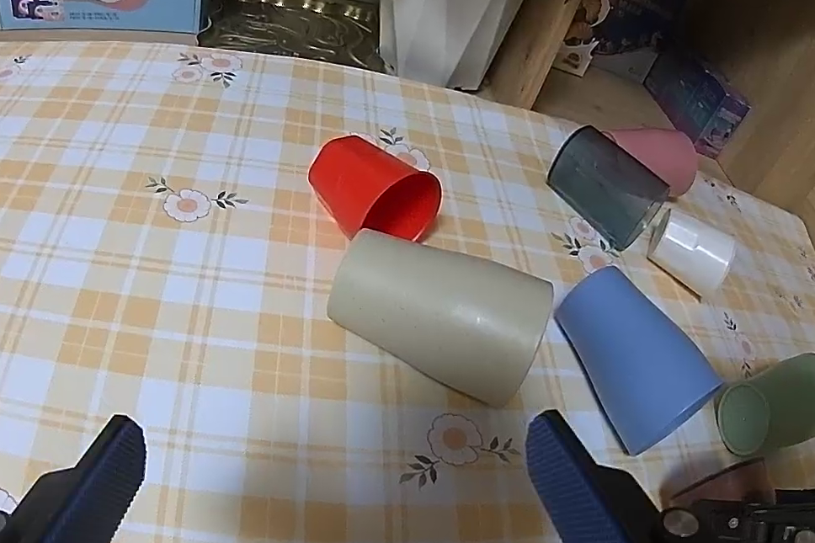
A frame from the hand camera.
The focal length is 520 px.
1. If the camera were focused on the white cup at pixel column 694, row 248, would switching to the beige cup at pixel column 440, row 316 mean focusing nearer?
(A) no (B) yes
B
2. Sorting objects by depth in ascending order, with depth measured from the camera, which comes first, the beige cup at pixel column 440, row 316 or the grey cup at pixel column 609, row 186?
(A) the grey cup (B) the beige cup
B
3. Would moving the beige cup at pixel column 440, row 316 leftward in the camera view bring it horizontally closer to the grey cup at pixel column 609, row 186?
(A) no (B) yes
A
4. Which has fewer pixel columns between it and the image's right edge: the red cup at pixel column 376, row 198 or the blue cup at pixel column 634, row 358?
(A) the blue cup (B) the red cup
A
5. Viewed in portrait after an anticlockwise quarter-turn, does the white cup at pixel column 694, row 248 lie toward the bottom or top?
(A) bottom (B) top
B
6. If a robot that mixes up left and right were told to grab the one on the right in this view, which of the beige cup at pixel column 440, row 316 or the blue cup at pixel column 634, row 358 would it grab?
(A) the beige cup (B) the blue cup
A
